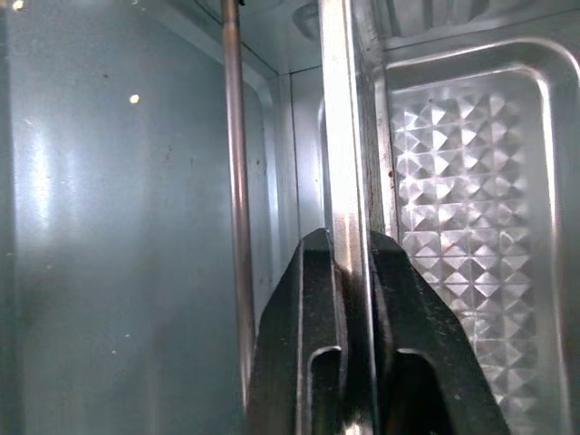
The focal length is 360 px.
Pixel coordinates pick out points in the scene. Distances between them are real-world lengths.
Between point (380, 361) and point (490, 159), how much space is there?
0.564 feet

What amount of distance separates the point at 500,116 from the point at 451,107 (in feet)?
0.084

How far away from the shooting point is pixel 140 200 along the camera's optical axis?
15.9 centimetres

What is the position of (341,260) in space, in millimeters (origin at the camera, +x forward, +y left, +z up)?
(74, -12, -9)

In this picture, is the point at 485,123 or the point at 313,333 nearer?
the point at 313,333

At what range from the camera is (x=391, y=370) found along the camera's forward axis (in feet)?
0.196

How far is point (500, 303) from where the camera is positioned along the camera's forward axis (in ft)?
0.608

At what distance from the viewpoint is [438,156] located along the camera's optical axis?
0.656 ft

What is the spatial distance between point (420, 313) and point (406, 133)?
0.523ft

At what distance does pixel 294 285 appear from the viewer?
0.230 ft

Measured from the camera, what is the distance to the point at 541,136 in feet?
0.611

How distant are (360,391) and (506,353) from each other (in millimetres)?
157

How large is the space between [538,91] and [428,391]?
19.5cm

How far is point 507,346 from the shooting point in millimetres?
182

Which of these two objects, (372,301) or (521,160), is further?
(521,160)

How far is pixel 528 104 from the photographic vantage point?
188mm

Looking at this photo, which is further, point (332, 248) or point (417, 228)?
point (417, 228)

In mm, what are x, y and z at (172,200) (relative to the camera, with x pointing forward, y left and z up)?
(179, 57, 8)

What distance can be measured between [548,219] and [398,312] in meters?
0.167

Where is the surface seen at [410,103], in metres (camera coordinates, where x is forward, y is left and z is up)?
(0.203, -0.071, 0.065)

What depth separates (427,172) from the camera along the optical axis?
20.1cm
